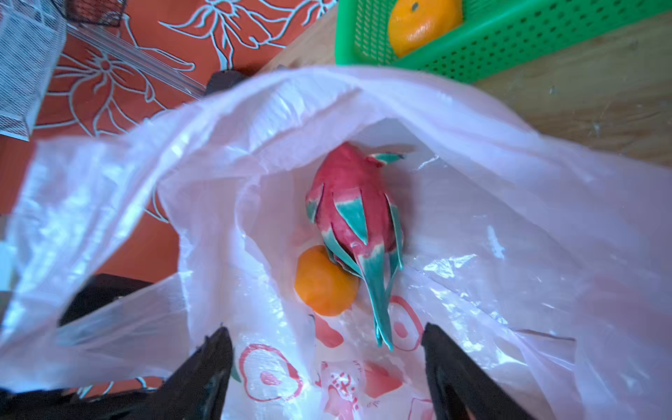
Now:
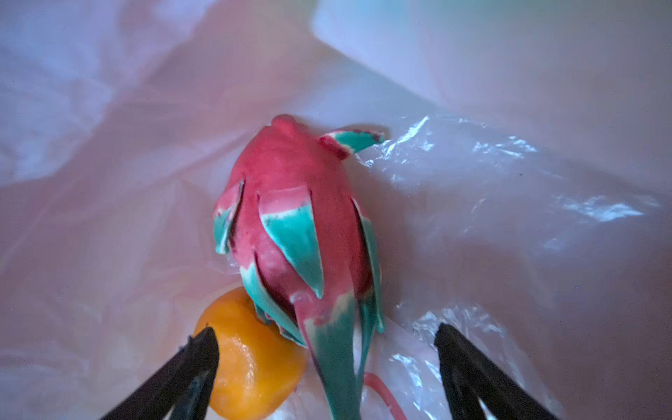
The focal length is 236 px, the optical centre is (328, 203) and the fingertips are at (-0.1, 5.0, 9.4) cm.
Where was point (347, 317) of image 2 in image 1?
[379, 256]
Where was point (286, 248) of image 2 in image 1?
[348, 220]
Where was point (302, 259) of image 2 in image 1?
[357, 225]
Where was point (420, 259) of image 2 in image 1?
[428, 230]
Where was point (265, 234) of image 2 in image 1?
[337, 213]
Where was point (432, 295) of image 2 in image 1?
[435, 251]
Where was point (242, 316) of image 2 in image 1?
[321, 258]
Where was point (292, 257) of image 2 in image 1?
[351, 224]
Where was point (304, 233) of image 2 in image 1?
[357, 212]
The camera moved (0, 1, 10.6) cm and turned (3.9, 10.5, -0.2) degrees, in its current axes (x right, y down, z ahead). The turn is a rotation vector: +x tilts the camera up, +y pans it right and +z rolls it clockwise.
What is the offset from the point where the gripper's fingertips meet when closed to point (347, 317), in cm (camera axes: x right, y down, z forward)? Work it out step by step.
Same point in image 1: (379, 256)
Lens distortion: small
With the camera's turn undone = (379, 256) rotated by (-3.9, -10.5, 0.2) degrees = (335, 272)
Disparity in y = 272 - 317 = -45 px
Pixels from centre = 272 - 203 = 69 px
Depth = (focal length · move down - pixels from centre · move ahead) / disparity = (236 · 1 - 69 · 10.6) / (-45) = (236 - 731.4) / (-45) = -495.4 / (-45) = 11.0 cm
Right of the camera ≈ 0.9 cm
Down from the camera ≈ 5.0 cm
From the fingertips = (right, down, depth) - fingertips = (0.9, 5.0, 11.0) - (-0.1, 5.0, 9.4) = (1.0, 0.0, 1.6) cm
Between the fingers? maybe
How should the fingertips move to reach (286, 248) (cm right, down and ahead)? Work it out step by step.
Same point in image 1: (348, 220)
Lens distortion: small, but non-square pixels can throw off triangulation
Depth ≈ 10.5 cm
Right of the camera = (x - centre x) · depth / focal length = (286 - 328) · 10.5 / 236 = -1.9 cm
Down from the camera = (y - centre y) · depth / focal length = (248 - 203) · 10.5 / 236 = 2.0 cm
From the fingertips = (right, down, depth) - fingertips = (-1.9, 2.0, 10.5) - (-0.1, 5.0, 9.4) = (-1.8, -3.0, 1.1) cm
Between the fingers? no
